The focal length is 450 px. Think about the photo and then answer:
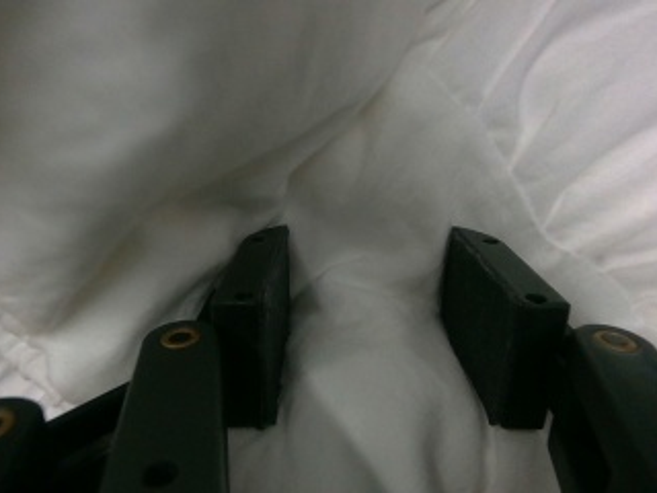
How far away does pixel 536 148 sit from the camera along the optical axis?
0.471 feet

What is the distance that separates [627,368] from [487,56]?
118mm

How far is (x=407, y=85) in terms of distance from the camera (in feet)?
0.48

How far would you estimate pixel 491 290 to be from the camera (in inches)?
3.48

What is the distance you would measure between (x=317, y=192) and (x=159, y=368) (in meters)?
0.08

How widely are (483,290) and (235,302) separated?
0.165 ft

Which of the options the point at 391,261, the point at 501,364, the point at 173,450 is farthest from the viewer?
the point at 391,261

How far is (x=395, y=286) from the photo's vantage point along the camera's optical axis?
0.12 meters

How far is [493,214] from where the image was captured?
0.448ft

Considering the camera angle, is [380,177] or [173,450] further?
[380,177]

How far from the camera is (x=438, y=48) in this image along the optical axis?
15.0 centimetres

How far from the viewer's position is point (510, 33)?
0.15 meters

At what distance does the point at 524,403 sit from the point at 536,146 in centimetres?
9.2

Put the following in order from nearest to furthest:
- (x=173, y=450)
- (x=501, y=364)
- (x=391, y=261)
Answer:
(x=173, y=450) < (x=501, y=364) < (x=391, y=261)

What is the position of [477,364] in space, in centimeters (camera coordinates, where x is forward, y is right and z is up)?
(9.2, 3.1, -2.4)

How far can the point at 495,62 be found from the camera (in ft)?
0.49

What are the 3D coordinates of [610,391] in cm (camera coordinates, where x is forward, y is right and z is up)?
(6.0, 3.8, -1.9)

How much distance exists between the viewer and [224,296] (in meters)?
0.08

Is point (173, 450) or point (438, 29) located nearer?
point (173, 450)

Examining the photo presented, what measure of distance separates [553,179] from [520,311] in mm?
79

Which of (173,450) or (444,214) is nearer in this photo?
(173,450)

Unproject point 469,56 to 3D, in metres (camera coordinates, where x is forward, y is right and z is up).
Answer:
(0.150, 0.047, 0.064)

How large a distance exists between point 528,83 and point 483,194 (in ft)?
0.14
